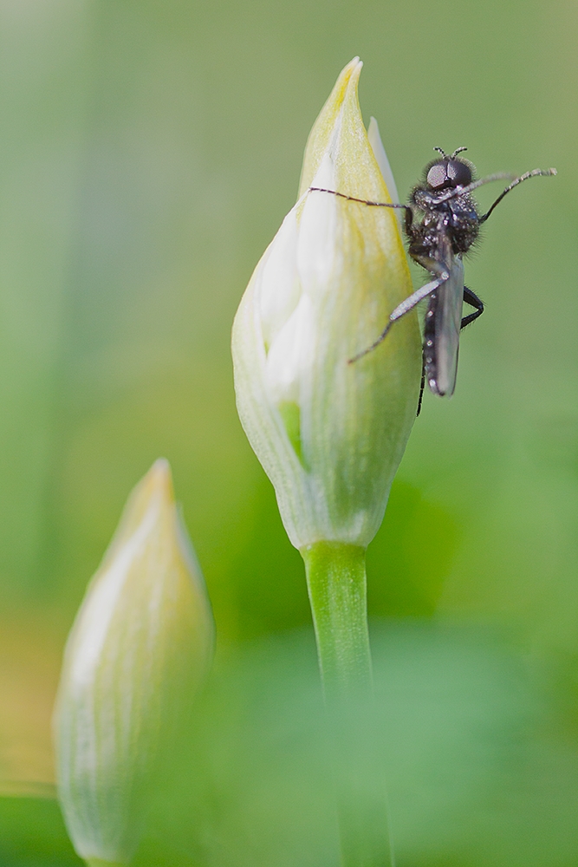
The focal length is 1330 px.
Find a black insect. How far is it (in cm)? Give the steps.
Location: (443, 257)
Endpoints: (419, 405), (458, 147)
Size in the image = √((458 - 419)² + (405 - 147)²) = 261 px
Actual size ≈ 1.1 cm
Depth = focal length · actual size / size in the image = 1330 · 1.1 / 261 = 5.6 cm
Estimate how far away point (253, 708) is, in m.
0.047
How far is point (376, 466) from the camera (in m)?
0.045
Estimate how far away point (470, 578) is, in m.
0.065
